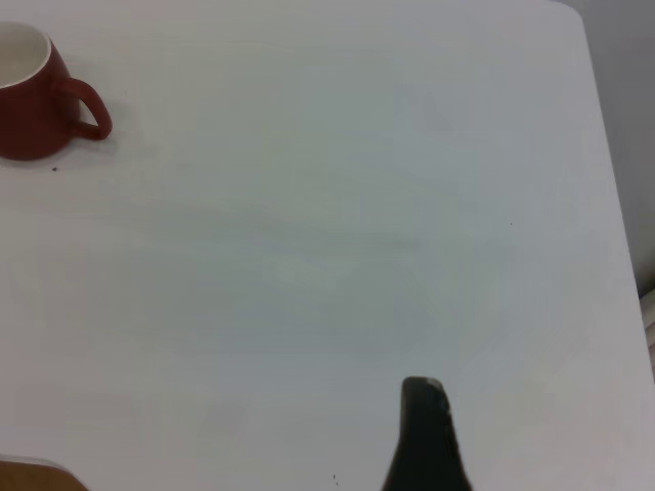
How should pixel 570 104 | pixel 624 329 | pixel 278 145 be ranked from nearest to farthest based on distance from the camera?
pixel 624 329 < pixel 278 145 < pixel 570 104

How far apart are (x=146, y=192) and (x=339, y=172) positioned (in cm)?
17.5

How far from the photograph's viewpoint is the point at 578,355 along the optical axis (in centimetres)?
51.6

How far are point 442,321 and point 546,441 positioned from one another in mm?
118

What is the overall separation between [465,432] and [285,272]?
7.51 inches

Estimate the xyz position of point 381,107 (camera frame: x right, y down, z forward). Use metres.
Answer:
(0.059, -0.144, 0.626)

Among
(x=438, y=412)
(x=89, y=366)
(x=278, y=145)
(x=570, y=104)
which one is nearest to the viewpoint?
(x=438, y=412)

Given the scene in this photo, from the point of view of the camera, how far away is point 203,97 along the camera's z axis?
608 millimetres

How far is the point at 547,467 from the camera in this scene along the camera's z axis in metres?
0.468

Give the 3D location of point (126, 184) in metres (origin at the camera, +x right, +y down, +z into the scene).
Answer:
(-0.172, -0.058, 0.551)

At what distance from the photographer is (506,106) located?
0.643m

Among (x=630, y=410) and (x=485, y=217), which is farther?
(x=485, y=217)

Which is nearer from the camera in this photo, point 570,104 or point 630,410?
point 630,410

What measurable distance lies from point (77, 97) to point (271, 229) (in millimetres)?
192

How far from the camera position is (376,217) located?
0.562 meters

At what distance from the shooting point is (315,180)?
1.884 ft

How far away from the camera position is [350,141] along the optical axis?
0.601 m

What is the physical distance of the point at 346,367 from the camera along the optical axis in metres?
0.491

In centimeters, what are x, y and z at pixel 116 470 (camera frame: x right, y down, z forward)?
(-14.3, 15.2, 43.5)

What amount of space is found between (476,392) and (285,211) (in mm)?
222

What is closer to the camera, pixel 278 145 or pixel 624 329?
pixel 624 329

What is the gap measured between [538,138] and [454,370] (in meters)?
0.269

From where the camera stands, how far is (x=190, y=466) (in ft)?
1.450
